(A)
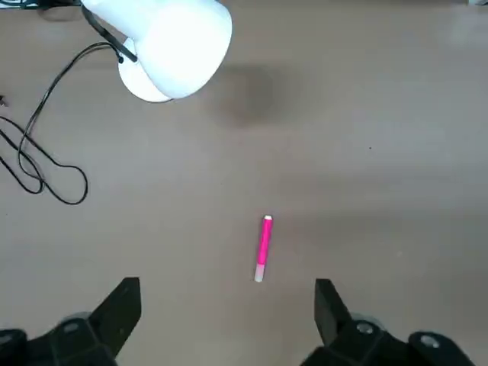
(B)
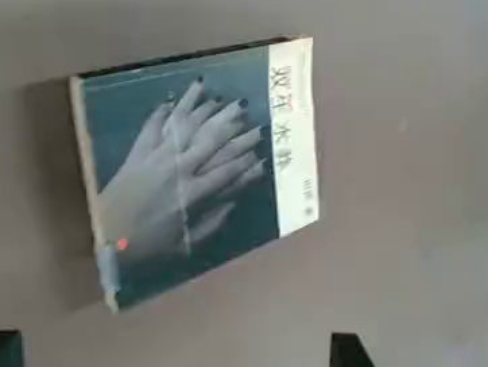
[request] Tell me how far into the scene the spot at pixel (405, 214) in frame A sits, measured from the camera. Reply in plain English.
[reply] The spot at pixel (405, 214) in frame A appears at a camera distance of 0.590 meters.
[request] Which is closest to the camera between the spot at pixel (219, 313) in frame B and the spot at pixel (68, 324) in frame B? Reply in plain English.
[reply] Of the spot at pixel (219, 313) in frame B and the spot at pixel (68, 324) in frame B, the camera is closer to the spot at pixel (68, 324) in frame B.
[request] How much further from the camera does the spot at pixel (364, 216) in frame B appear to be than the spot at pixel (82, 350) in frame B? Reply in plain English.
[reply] Relative to the camera, the spot at pixel (364, 216) in frame B is deeper than the spot at pixel (82, 350) in frame B by 0.161 meters.
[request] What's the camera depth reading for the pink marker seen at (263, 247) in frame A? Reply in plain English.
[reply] Looking through the camera, the pink marker seen at (263, 247) in frame A is about 0.581 meters away.
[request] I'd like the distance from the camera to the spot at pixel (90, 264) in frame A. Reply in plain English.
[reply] Along the camera's viewing axis, the spot at pixel (90, 264) in frame A is 0.589 meters out.
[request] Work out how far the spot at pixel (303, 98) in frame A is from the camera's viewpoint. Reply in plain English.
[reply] The spot at pixel (303, 98) in frame A lies at roughly 0.572 meters from the camera.
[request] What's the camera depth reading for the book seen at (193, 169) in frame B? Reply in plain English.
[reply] In camera coordinates, the book seen at (193, 169) in frame B has a depth of 0.381 meters.
